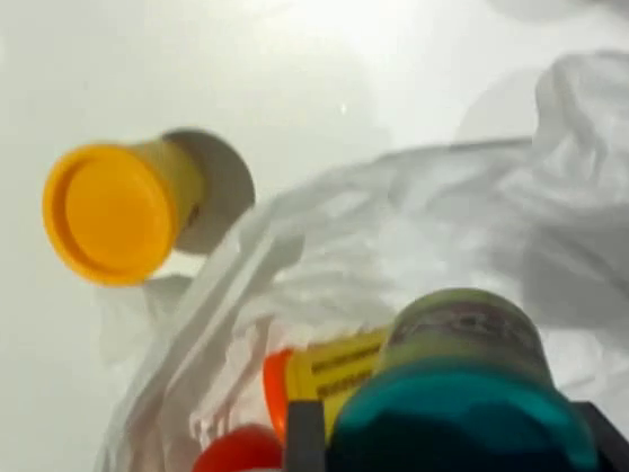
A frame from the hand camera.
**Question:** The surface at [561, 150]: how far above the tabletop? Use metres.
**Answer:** 0.049 m

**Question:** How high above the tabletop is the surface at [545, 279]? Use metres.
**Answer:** 0.024 m

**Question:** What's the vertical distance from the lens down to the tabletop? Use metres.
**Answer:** 0.313 m

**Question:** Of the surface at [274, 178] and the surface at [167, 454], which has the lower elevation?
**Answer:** the surface at [274, 178]

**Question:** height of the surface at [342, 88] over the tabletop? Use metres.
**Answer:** 0.000 m

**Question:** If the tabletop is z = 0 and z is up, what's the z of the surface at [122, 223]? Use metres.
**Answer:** 0.052 m

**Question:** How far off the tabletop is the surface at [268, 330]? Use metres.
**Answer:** 0.016 m

